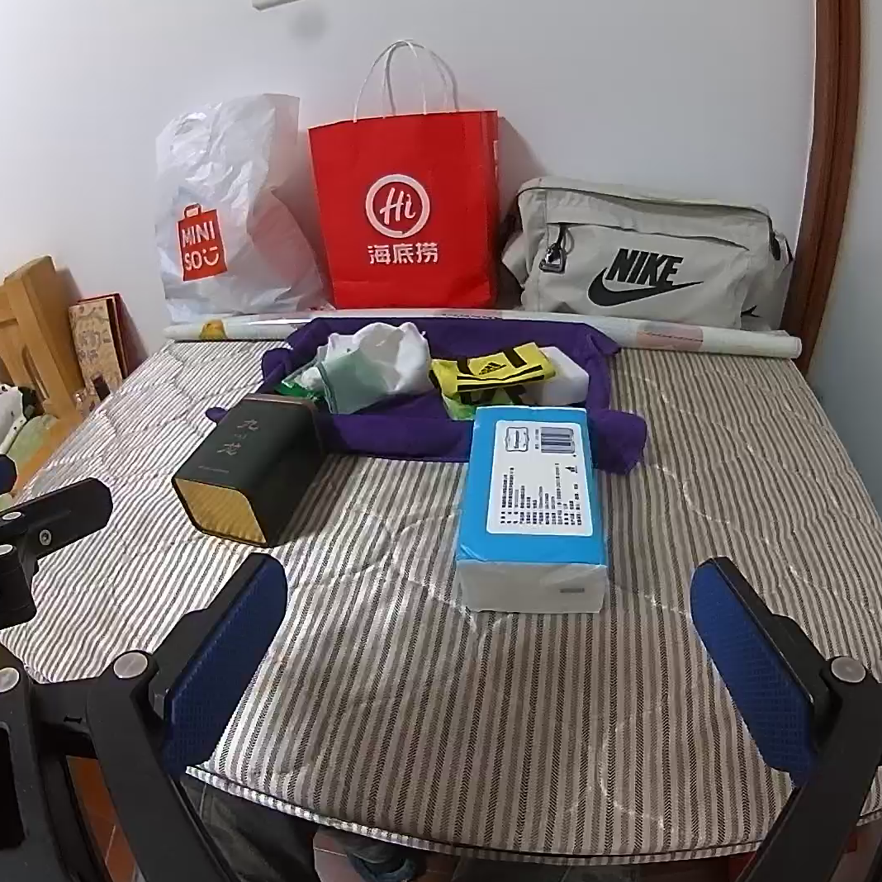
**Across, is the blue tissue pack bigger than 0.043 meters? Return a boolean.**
True

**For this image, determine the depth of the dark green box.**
0.332 meters

